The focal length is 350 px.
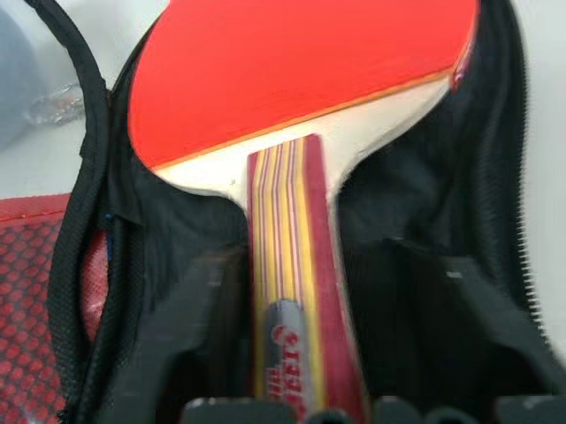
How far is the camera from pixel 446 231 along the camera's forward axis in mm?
96

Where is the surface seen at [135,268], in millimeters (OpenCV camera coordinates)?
(-52, 20, 127)

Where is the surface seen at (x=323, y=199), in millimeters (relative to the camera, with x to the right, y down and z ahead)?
(12, -3, 92)

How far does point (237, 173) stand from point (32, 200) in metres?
0.085

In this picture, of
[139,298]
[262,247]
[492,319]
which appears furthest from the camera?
[139,298]

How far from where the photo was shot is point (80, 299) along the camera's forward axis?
0.121m

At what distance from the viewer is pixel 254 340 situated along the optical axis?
0.262ft

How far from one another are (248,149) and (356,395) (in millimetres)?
75

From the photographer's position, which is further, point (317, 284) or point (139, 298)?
point (139, 298)

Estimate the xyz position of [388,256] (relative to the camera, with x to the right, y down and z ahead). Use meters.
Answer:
(0.030, 0.012, 0.096)

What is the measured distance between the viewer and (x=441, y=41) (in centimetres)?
9.9

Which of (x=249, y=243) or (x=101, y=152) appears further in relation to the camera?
(x=101, y=152)

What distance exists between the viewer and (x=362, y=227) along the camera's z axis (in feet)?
0.333

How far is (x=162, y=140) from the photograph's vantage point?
123 millimetres

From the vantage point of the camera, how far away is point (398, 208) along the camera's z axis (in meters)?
0.102

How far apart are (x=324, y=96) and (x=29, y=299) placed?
11.9cm

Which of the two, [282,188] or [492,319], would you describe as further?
[282,188]

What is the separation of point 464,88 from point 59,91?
18.9 cm

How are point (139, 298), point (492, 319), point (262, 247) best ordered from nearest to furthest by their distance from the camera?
point (492, 319) < point (262, 247) < point (139, 298)

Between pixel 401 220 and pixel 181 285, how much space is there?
64mm

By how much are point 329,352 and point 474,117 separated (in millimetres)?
85

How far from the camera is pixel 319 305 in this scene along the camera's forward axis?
8.0cm

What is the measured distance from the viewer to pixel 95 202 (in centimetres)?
13.4
